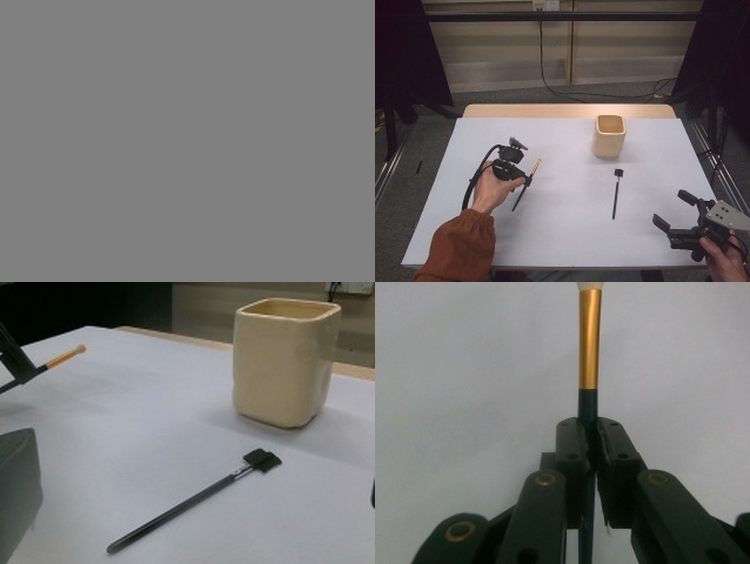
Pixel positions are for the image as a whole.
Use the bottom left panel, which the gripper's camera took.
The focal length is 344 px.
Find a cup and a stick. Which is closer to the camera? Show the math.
Cup: at (286, 361), depth ~ 30.4 cm
Stick: at (196, 501), depth ~ 25.9 cm
Comparison: 25.9 < 30.4
Closer to the camera: stick
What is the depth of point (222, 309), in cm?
172.0
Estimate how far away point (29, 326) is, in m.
1.38
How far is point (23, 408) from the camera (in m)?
0.41
